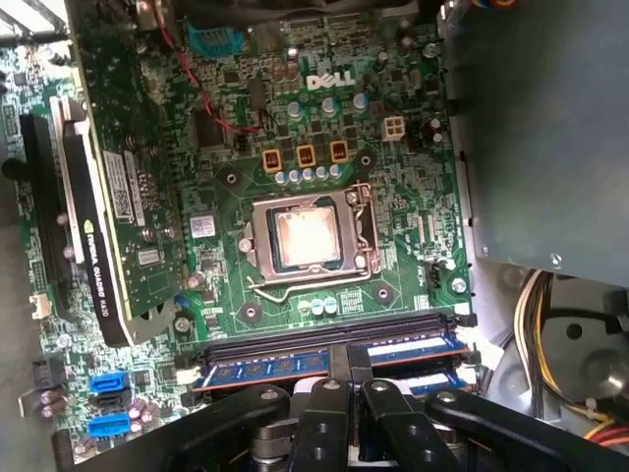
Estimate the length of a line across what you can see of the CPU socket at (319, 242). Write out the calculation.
Physical size ≈ 7.3 cm
Opposite edges: (246, 255), (376, 232)
Apparent size = √((376 - 246)² + (255 - 232)²) = 132 px
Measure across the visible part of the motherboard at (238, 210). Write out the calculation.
Physical size ≈ 24.3 cm
Opposite edges: (22, 238), (456, 182)
Apparent size = √((456 - 22)² + (238 - 182)²) = 438 px
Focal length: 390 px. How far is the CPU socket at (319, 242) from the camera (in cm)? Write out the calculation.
Depth = focal length · physical size / apparent size = 390 · 7.3 / 132 = 21.6 cm
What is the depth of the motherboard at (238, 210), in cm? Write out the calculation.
Depth = focal length · physical size / apparent size = 390 · 24.3 / 438 = 21.6 cm
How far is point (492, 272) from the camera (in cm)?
23.0
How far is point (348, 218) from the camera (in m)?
0.212
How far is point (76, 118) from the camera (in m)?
0.197
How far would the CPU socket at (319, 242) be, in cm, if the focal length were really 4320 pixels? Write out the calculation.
Depth = focal length · physical size / apparent size = 4320 · 7.3 / 132 = 238.9 cm
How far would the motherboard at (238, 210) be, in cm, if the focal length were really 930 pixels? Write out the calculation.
Depth = focal length · physical size / apparent size = 930 · 24.3 / 438 = 51.6 cm
